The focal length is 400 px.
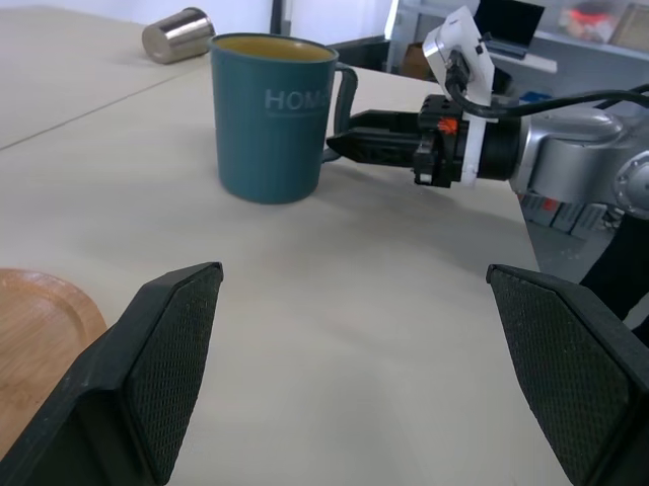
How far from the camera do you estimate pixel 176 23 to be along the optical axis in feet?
1.682

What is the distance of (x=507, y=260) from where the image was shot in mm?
265

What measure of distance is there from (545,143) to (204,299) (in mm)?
243

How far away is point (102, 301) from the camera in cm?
19.1

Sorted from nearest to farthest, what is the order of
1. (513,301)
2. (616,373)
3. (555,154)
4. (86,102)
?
(616,373)
(513,301)
(555,154)
(86,102)

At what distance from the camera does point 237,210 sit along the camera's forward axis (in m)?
0.267

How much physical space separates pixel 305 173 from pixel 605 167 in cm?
18.7

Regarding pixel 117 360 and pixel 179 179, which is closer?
pixel 117 360

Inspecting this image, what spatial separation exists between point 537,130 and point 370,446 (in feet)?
0.706

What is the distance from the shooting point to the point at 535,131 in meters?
0.251

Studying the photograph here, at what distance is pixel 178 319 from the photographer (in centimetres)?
7.5

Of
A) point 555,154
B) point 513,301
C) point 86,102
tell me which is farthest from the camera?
point 86,102

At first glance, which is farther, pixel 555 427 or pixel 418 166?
pixel 418 166

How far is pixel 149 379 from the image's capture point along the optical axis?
63 millimetres

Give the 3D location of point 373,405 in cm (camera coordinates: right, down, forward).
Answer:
(2.1, 6.7, 16.5)

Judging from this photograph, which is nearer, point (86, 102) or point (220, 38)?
point (220, 38)

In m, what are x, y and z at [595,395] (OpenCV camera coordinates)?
(0.044, 0.024, 0.063)

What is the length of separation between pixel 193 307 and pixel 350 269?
15.6cm

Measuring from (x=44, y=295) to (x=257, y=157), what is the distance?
135mm

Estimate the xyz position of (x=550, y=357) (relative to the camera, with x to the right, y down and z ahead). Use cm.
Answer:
(4.3, 2.2, 7.5)

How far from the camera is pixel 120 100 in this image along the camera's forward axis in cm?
39.4

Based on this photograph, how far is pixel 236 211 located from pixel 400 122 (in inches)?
5.50

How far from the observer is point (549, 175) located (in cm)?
25.6
